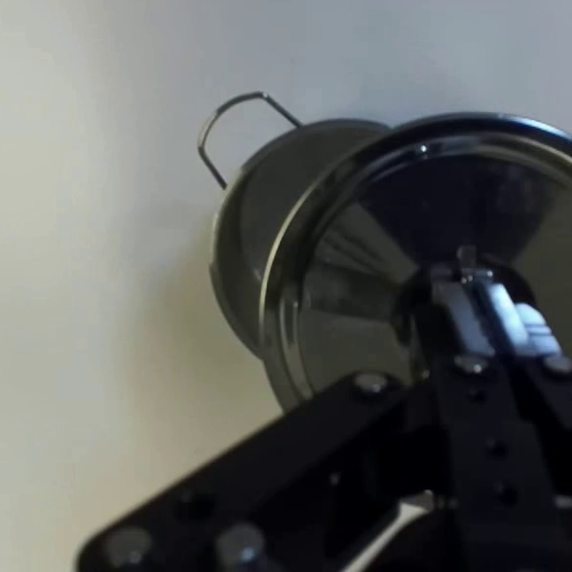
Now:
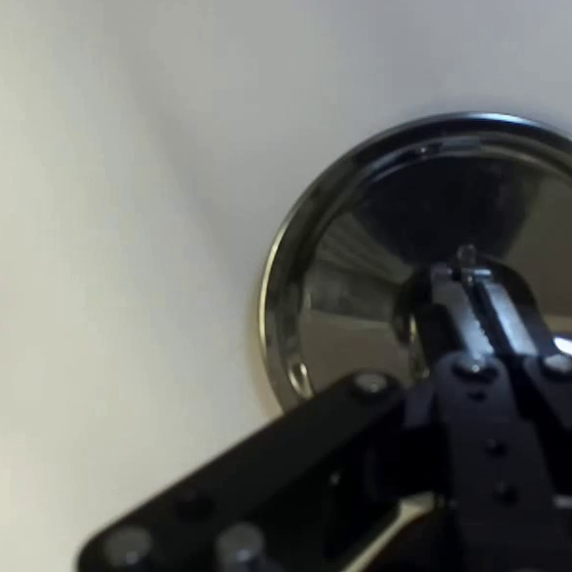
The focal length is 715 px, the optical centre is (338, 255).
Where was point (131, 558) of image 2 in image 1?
on the gripper
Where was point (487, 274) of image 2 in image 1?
moved
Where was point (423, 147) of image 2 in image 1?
moved
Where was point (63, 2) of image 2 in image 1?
out of view
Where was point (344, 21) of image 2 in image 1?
out of view
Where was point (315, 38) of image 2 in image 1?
out of view
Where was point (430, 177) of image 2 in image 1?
moved
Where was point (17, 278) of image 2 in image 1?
out of view
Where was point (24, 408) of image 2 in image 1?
out of view
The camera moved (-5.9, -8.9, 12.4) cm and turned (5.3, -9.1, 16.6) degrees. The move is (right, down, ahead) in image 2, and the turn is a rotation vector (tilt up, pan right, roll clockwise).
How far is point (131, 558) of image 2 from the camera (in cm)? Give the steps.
Same point in image 1: it moves with the camera, so can't triangulate
Depth ≈ 8.4 cm
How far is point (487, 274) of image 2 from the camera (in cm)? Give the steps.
Same point in image 1: it moved, so can't triangulate
Depth ≈ 17.0 cm
